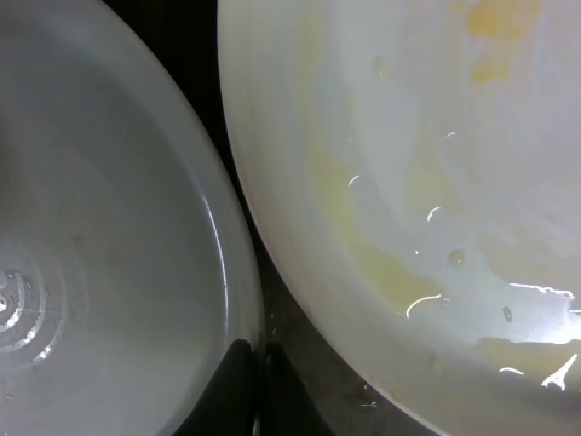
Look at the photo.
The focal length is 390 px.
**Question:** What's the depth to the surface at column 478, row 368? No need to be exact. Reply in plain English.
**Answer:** Somewhere near 0.10 metres.

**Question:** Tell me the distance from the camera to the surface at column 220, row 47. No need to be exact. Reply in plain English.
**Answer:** About 0.08 metres.

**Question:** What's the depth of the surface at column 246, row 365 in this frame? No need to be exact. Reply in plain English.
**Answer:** I'd say 0.08 metres.

